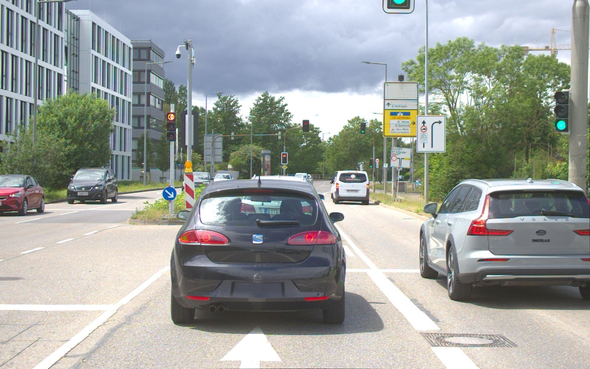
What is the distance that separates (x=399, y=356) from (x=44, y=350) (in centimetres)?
302

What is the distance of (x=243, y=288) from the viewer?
976cm

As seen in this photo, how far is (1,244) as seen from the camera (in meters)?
21.7

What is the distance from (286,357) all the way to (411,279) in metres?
7.18

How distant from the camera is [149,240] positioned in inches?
932

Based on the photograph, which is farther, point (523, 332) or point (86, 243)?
point (86, 243)

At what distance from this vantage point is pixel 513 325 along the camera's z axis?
1078cm

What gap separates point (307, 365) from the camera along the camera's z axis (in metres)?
8.39

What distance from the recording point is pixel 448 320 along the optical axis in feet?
36.1

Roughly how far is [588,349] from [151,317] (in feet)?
14.9

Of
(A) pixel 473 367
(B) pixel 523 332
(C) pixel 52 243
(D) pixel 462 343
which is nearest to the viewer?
(A) pixel 473 367

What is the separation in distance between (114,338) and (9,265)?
25.3 ft

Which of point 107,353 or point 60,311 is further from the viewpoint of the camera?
point 60,311

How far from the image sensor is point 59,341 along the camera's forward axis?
947 centimetres

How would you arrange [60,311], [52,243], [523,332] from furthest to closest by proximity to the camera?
[52,243]
[60,311]
[523,332]

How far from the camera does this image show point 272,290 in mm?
9629

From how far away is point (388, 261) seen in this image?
18.7 metres

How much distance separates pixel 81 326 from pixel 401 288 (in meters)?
5.25

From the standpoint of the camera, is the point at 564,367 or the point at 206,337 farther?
the point at 206,337

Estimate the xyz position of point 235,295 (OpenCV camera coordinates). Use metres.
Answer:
(-0.52, 1.02, 9.42)

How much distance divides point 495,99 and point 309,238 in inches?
2775

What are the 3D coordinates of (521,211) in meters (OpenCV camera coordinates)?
(2.54, 0.34, 11.71)

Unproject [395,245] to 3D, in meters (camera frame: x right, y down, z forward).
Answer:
(2.23, 1.40, 22.87)
